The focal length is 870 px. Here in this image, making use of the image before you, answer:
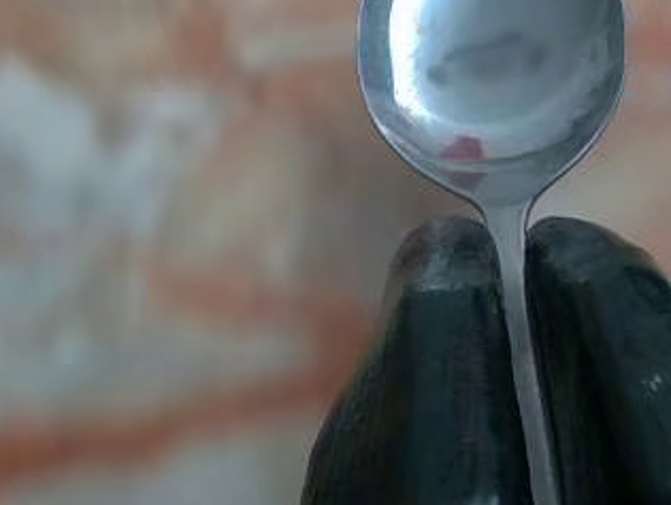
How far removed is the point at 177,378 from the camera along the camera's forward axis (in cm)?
14.5

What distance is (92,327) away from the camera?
156 millimetres

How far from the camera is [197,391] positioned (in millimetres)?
143

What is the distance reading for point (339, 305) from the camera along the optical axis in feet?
0.480

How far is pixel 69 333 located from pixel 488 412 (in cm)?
10.9

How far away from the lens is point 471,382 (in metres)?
0.067

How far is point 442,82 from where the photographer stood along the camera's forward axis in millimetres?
123

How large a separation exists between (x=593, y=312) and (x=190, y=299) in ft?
0.313

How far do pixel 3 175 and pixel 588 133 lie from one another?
0.131 meters

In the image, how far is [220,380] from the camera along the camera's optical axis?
14.3 centimetres

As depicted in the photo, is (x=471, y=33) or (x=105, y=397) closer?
(x=471, y=33)

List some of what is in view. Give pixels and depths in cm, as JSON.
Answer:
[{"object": "small silver teaspoon", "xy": [491, 45], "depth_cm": 12.2}]

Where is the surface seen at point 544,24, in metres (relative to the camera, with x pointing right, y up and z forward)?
(0.031, 0.034, 0.120)

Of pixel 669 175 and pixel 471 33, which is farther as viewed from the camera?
pixel 669 175

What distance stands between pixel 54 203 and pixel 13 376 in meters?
0.042

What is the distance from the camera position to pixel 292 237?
15.9 centimetres

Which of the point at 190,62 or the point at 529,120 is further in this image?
the point at 190,62

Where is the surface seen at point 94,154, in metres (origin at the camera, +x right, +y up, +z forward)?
(-0.052, 0.022, 0.189)
